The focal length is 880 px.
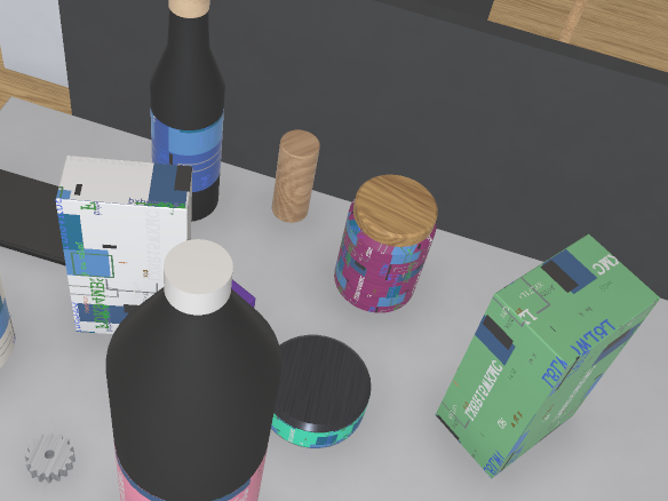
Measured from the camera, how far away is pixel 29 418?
2.165 ft

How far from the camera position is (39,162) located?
2.674 ft

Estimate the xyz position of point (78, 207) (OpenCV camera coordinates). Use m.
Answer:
(-0.172, -0.029, 0.591)

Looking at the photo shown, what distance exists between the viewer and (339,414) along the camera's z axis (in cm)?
65.9

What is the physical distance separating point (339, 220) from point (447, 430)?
0.741 feet

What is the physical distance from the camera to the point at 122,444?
457mm

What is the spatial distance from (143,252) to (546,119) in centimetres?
43.4

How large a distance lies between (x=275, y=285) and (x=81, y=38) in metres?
0.390

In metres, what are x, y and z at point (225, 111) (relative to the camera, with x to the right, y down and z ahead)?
(-0.120, -0.154, 0.974)

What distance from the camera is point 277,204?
0.800 m

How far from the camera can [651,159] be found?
863mm

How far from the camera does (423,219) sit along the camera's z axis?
2.280 feet

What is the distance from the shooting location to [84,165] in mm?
606

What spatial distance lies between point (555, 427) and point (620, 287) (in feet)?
0.533

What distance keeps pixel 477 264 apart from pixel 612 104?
0.198 metres

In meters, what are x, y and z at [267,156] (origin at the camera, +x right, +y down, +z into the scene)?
(-0.077, -0.108, 1.009)

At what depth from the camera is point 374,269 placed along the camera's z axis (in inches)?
28.02

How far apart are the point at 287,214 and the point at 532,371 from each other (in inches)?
11.88
